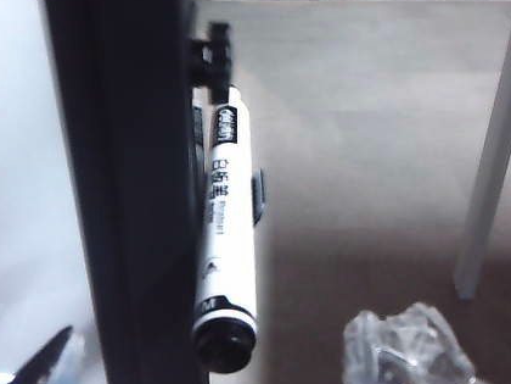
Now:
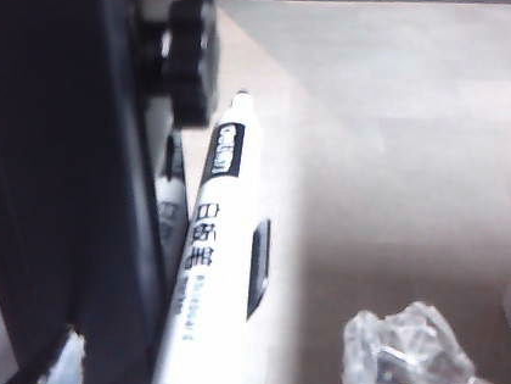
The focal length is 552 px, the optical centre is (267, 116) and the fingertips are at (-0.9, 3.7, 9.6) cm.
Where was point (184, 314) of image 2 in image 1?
[215, 221]
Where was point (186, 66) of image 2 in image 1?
[221, 68]
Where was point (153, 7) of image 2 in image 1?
[197, 32]
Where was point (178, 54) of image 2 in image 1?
[215, 61]
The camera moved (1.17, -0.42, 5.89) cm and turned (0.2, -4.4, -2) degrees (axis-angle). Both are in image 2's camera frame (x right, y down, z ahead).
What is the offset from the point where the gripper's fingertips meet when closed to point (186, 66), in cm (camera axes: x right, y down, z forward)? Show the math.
In image 1: (221, 68)
Lens distortion: small
Without the rotation = (221, 68) rotated by (-0.2, 4.4, 2) degrees = (265, 69)
Disparity in x = 265 - 186 = 79 px
Pixels from centre = 265 - 267 = -2 px
Depth = (focal length · move right - pixels from centre · move ahead) / disparity = (552 · 1.17 - (-2) · 5.89) / 79 = (645.84 - (-11.78)) / 79 = 657.62 / 79 = 8.3 cm
Right of the camera = (x - centre x) · depth / focal length = (186 - 267) · 8.3 / 552 = -1.2 cm
Down from the camera = (y - centre y) · depth / focal length = (66 - 116) · 8.3 / 552 = -0.8 cm
Offset = (right, down, depth) - fingertips = (-1.2, -0.8, 8.3) - (-0.9, 3.7, 9.6) = (-0.3, -4.5, -1.3) cm
Between the fingers? no
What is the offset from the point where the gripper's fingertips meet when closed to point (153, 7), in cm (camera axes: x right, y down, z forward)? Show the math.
In image 1: (197, 32)
Lens distortion: small
Without the rotation = (197, 32) rotated by (-0.2, 4.4, 2) degrees = (243, 33)
Disparity in x = 243 - 153 = 90 px
Pixels from centre = 243 - 267 = -24 px
Depth = (focal length · move right - pixels from centre · move ahead) / disparity = (552 · 1.17 - (-24) · 5.89) / 90 = (645.84 - (-141.36)) / 90 = 787.2 / 90 = 8.7 cm
Right of the camera = (x - centre x) · depth / focal length = (153 - 267) · 8.7 / 552 = -1.8 cm
Down from the camera = (y - centre y) · depth / focal length = (7 - 116) · 8.7 / 552 = -1.7 cm
Offset = (right, down, depth) - fingertips = (-1.8, -1.7, 8.7) - (-0.9, 3.7, 9.6) = (-0.9, -5.4, -0.9) cm
Between the fingers? no
